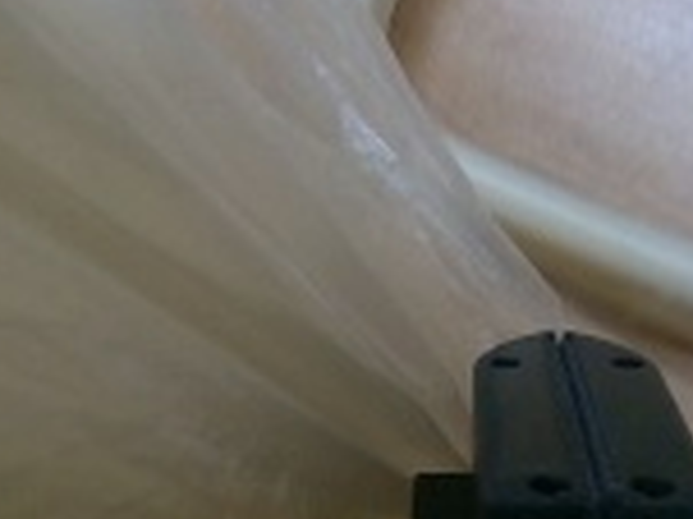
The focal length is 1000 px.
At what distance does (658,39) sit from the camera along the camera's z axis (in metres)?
0.160

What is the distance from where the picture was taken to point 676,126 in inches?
6.10

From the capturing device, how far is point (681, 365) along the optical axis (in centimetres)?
14.6

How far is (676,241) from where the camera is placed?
14.4 cm

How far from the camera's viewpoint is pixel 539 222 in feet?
0.495

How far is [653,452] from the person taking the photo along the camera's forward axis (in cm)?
8.4

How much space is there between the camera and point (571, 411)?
9.4 cm

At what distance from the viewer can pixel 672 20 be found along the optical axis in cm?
16.0

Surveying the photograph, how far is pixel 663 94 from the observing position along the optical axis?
15.7 cm
